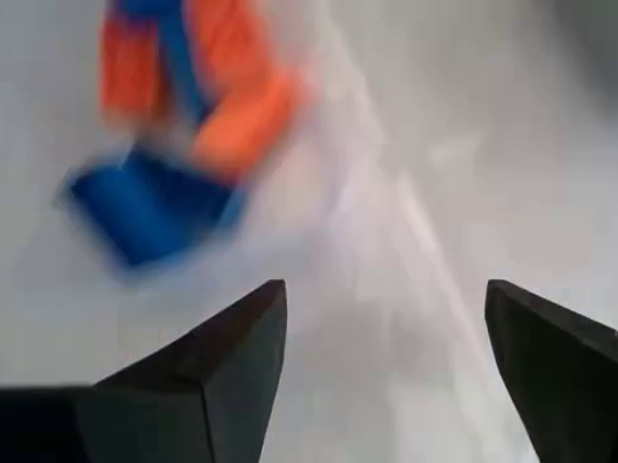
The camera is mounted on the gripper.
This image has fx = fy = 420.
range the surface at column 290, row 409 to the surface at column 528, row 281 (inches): 5.9
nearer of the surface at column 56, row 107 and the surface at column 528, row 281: surface at column 528, row 281
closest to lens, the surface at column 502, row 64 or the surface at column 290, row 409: surface at column 290, row 409
